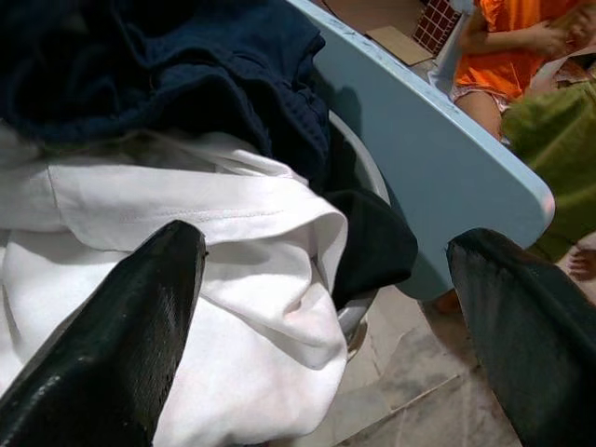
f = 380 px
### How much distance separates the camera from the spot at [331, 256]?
222 mm.

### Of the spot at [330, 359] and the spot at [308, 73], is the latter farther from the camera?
Yes.

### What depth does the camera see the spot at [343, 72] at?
371 mm.

